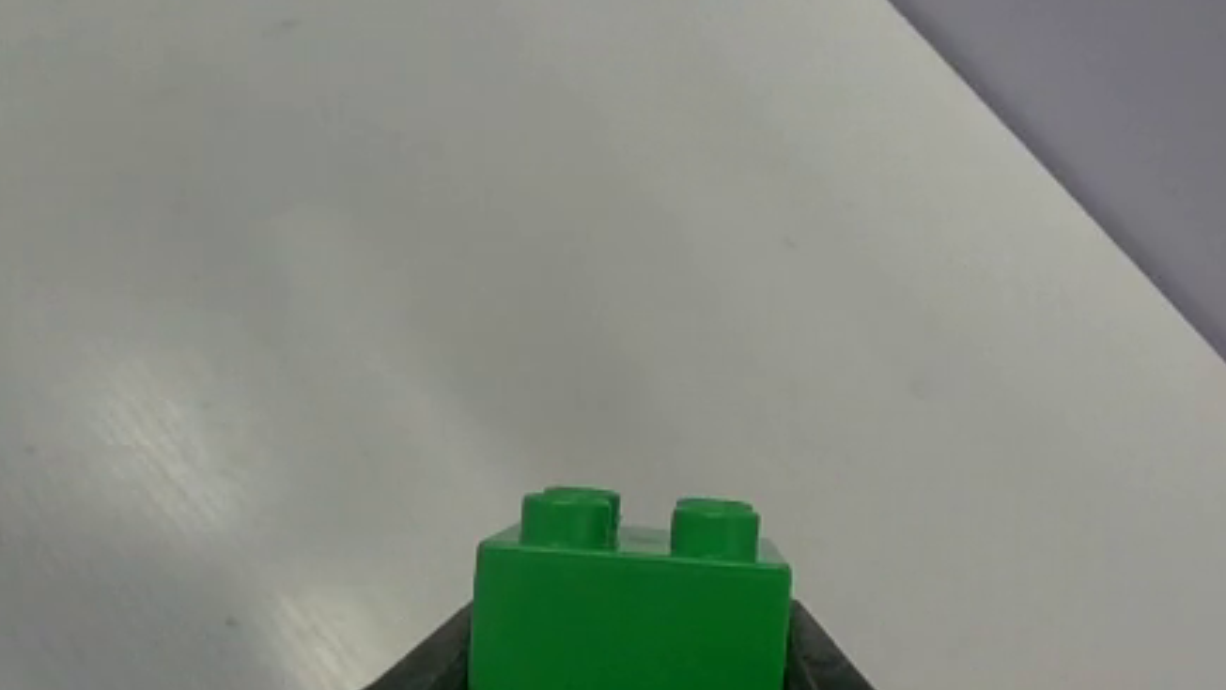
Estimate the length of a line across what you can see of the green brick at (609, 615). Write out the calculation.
True size ≈ 3.0 cm
Opposite edges: (475, 604), (786, 631)
Size in the image = √((786 − 475)² + (631 − 604)²) = 312 px
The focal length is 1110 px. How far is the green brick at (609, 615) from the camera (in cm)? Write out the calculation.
Distance from the camera = focal length × true size / size in the image = 1110 × 3.0 / 312 = 10.7 cm
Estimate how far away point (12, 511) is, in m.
0.347
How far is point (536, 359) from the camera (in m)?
0.418
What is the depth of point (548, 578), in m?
0.106
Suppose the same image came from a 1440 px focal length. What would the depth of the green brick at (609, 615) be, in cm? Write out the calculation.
Distance from the camera = focal length × true size / size in the image = 1440 × 3.0 / 312 = 13.8 cm
